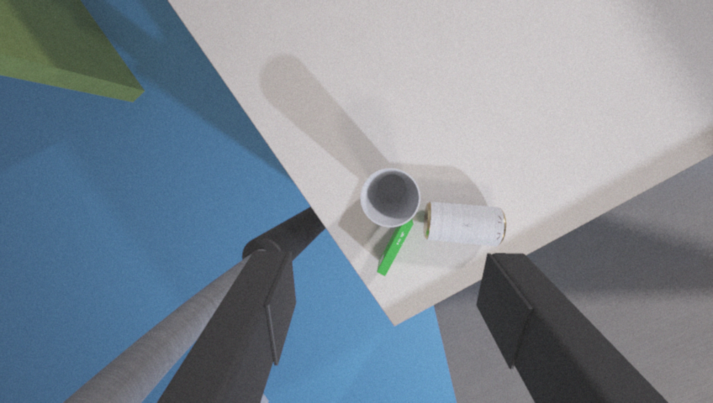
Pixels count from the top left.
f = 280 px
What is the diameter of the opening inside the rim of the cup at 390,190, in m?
0.080
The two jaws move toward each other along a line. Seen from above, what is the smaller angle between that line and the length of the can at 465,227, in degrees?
3
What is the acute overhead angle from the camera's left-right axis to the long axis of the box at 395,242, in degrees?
65
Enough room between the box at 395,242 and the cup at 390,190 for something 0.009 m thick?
yes
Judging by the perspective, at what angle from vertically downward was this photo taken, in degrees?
12
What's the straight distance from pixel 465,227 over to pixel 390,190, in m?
0.143
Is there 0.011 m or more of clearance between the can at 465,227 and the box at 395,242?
yes
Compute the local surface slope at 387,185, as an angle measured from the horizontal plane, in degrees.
0
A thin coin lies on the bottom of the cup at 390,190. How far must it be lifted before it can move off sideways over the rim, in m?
0.122
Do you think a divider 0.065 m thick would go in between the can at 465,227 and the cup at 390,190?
no
